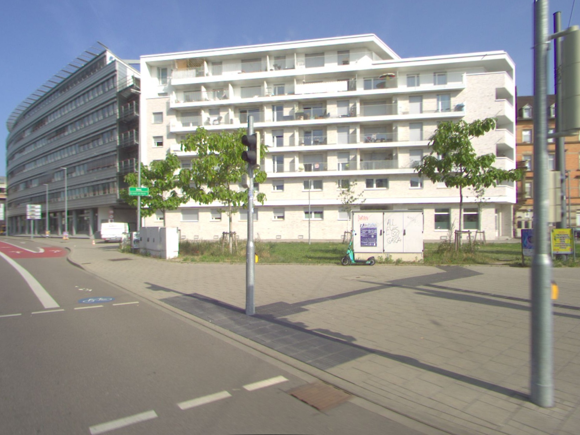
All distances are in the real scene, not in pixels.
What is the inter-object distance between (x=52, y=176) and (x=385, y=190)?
53.9 metres

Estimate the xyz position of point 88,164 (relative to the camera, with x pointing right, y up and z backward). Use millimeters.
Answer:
(-28611, 7274, -49251)

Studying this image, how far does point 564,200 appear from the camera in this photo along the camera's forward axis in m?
3.38

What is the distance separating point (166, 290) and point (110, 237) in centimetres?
3103

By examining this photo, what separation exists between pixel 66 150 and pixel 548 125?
2520 inches

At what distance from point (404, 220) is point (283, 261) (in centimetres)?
473

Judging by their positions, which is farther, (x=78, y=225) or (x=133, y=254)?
(x=78, y=225)

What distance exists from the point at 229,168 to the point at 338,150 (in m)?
23.3

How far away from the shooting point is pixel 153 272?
1162 cm

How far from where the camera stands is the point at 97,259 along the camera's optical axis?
16144 mm

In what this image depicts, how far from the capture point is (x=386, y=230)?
1339 centimetres

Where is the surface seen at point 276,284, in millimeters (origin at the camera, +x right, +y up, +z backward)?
(-347, -1655, -9179)

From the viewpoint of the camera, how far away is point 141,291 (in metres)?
8.63

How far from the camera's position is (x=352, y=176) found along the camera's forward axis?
129ft

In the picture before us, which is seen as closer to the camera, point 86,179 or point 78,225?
point 86,179

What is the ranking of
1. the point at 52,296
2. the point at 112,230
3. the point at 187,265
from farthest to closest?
the point at 112,230 > the point at 187,265 > the point at 52,296

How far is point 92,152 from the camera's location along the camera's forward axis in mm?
48558

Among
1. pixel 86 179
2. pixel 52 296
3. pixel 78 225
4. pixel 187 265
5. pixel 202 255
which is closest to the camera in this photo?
pixel 52 296

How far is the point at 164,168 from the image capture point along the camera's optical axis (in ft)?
72.8

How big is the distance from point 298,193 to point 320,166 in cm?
412

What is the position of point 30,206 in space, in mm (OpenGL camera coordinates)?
(-41197, 1676, -54259)

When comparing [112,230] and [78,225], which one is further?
[78,225]

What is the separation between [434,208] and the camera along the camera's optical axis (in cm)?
3874
